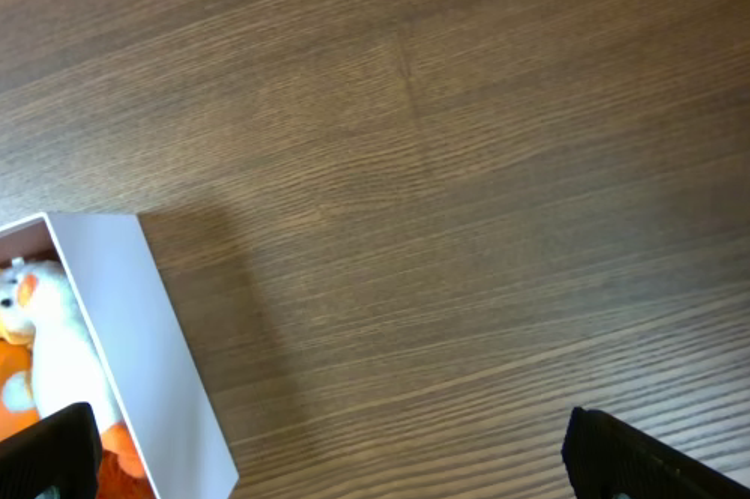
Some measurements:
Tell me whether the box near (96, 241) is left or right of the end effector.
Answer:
Left for the box near (96, 241).
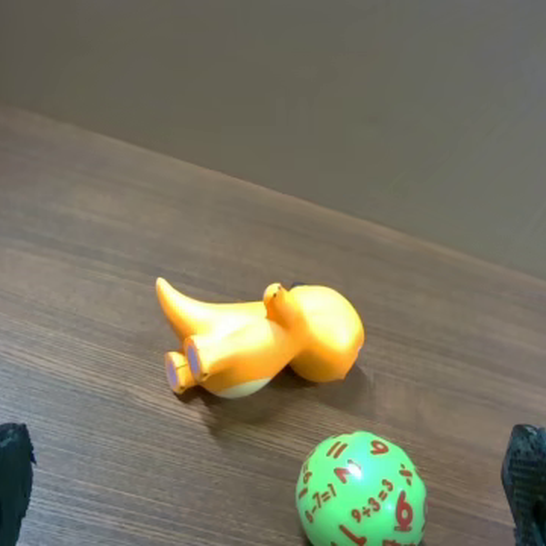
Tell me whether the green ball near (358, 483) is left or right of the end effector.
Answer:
Right for the green ball near (358, 483).
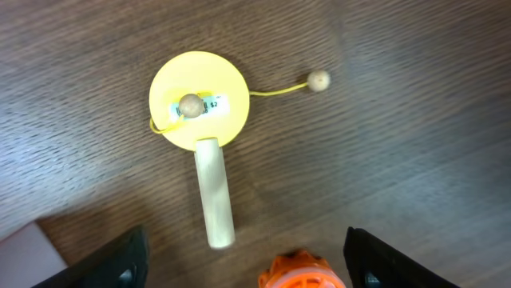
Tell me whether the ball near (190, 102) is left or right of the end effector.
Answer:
Left for the ball near (190, 102).
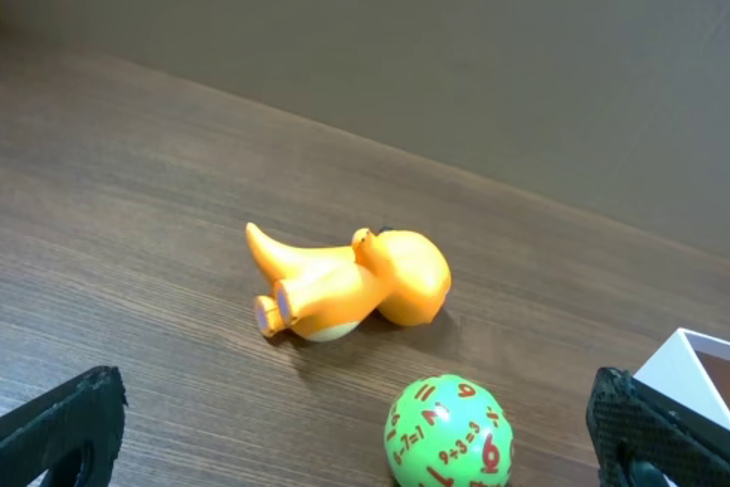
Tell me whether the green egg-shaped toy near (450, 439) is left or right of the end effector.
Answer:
Right for the green egg-shaped toy near (450, 439).
